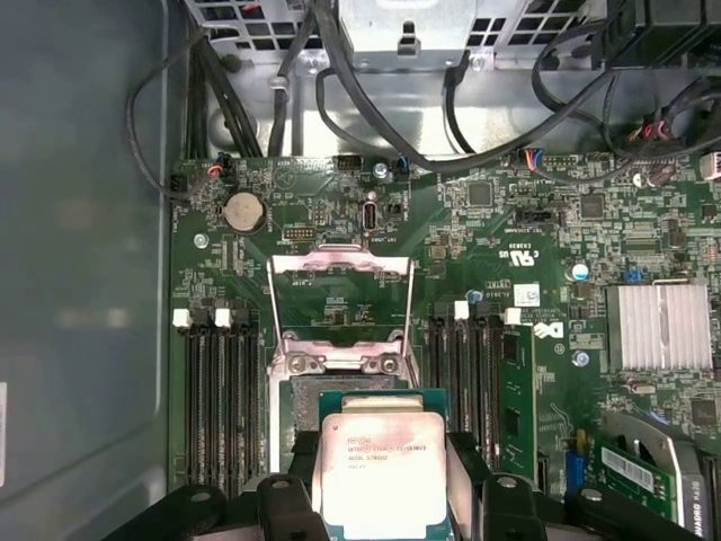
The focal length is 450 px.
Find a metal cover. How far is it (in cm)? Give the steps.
Position in the image: (659, 327)
Endpoints: (609, 329), (708, 326)
Size in the image = √((708 − 609)² + (329 − 326)²) = 99 px
True size ≈ 4.6 cm
Depth = focal length × true size / size in the image = 450 × 4.6 / 99 = 20.9 cm
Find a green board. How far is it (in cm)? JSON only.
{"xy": [497, 233], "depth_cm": 23.2}
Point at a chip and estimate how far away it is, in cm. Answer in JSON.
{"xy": [592, 202], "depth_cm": 23.1}
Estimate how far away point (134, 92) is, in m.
0.20
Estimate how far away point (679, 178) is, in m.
0.23
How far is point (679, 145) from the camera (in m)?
0.23
